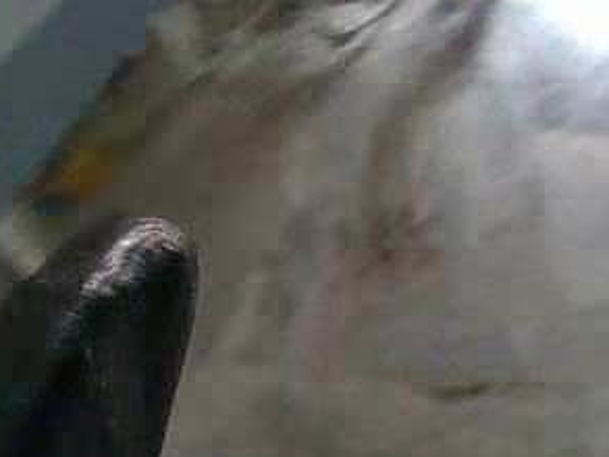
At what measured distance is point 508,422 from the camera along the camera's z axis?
0.927m

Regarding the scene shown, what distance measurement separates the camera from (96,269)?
0.083 metres

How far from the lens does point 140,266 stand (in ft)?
0.285

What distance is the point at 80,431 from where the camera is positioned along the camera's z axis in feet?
0.233

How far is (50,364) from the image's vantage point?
0.228 feet

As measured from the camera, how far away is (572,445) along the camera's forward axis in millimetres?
873

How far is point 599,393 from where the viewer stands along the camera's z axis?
2.943 ft

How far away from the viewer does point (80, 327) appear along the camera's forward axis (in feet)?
0.244

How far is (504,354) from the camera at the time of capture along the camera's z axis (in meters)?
0.999

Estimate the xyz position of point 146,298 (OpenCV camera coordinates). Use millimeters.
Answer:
(-15, 7, 87)
